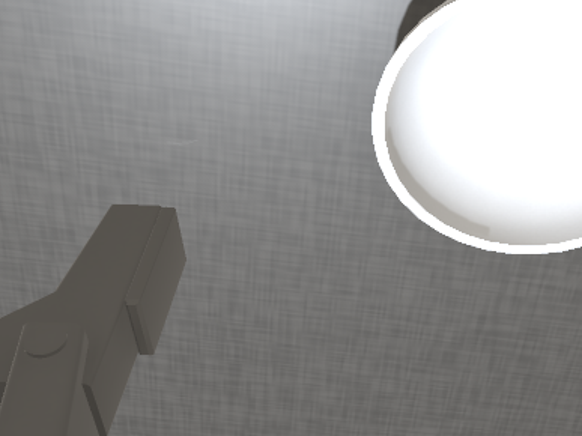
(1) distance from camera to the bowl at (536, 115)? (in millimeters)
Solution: ~252 millimeters
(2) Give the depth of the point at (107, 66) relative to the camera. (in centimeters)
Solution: ~26.6 centimeters
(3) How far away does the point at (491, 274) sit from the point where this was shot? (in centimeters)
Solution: ~29.4 centimeters
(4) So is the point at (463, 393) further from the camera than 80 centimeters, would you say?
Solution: no
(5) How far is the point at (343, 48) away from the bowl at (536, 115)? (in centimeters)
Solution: ~5.3 centimeters
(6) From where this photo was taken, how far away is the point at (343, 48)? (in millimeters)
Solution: ~253 millimeters
